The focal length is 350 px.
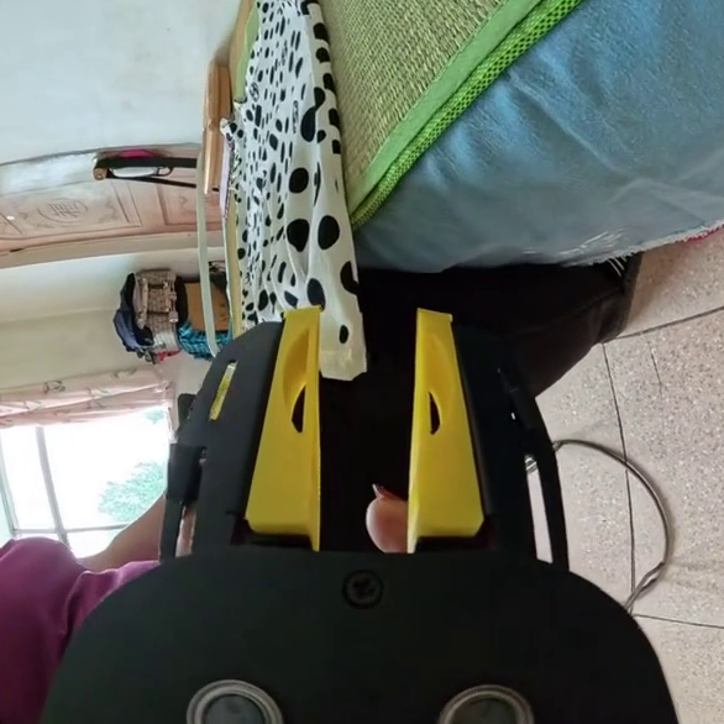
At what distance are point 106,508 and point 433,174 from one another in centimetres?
383.5

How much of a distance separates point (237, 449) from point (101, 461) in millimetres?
3664

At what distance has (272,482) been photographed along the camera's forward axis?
6.9cm

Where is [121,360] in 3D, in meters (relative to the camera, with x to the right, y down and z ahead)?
(-2.137, 0.031, 2.671)

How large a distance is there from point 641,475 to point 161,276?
2.718m

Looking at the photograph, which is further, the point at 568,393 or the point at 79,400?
the point at 79,400

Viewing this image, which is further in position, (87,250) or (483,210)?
(87,250)

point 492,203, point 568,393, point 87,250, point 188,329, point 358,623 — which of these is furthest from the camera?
point 188,329

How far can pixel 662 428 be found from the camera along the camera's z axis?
0.466 meters

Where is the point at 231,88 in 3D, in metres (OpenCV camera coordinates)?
(-0.397, -0.800, 0.785)

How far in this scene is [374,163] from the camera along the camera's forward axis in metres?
0.165

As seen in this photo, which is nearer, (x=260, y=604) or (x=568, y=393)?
(x=260, y=604)

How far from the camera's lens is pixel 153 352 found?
2.442 metres

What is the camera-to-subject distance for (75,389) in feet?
8.011

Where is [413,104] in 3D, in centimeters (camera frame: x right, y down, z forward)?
(2.3, -11.5, 12.8)

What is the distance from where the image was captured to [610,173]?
0.114 m

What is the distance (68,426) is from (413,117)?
12.267ft

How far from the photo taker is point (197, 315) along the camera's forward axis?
238.6 centimetres

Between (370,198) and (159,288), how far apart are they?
8.196ft

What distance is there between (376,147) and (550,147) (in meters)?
0.091

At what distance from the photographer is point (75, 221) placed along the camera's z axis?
59.32 inches

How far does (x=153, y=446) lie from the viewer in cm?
287.6

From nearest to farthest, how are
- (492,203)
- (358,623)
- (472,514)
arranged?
(358,623) < (472,514) < (492,203)
